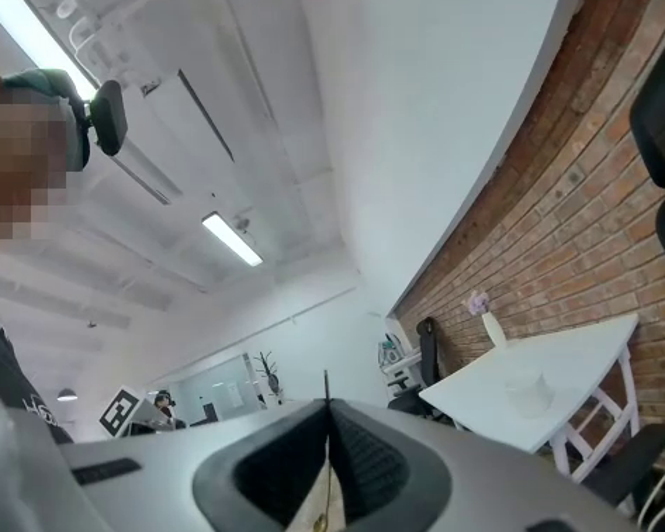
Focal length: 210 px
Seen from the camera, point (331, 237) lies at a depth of 4020 millimeters.
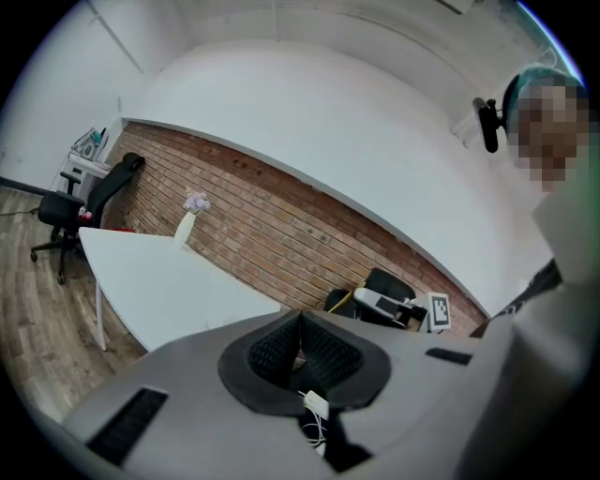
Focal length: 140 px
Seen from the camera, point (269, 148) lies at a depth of 689 millimeters.
